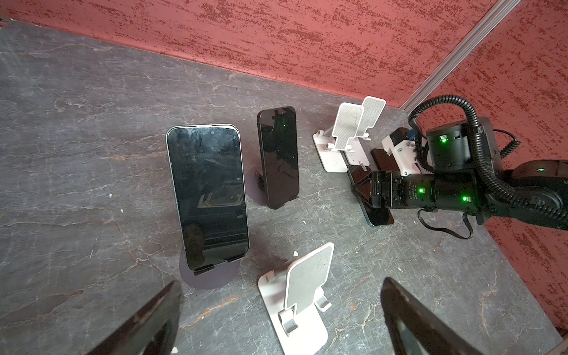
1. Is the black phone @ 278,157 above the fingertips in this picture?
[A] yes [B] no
A
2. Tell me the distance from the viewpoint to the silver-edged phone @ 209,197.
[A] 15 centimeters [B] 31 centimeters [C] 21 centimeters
C
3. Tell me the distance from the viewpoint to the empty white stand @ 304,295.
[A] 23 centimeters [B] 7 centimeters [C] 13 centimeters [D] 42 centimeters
A
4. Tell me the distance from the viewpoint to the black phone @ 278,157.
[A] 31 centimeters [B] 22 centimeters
A
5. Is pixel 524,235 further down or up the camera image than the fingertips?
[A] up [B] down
A
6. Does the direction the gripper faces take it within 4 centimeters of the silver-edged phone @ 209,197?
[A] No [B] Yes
A
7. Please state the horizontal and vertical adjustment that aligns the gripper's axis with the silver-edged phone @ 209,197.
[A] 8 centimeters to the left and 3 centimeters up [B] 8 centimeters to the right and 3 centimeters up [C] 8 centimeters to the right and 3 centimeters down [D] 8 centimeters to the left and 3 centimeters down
D
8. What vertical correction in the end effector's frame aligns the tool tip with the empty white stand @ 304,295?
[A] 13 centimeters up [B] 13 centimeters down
B
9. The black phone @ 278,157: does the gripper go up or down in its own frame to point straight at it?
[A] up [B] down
B
